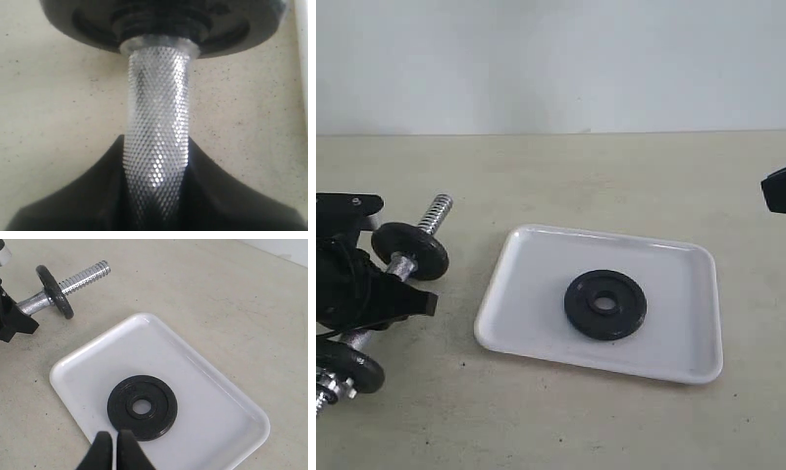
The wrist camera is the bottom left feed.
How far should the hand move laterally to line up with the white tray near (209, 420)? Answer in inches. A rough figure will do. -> Right by 5 in.
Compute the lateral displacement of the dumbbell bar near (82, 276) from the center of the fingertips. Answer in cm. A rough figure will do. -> Left by 5 cm.
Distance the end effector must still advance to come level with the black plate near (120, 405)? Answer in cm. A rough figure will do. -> 25 cm.
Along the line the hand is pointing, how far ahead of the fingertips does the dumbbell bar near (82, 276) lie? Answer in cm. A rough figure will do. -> 37 cm.
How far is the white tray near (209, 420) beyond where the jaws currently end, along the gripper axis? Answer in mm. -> 233 mm.
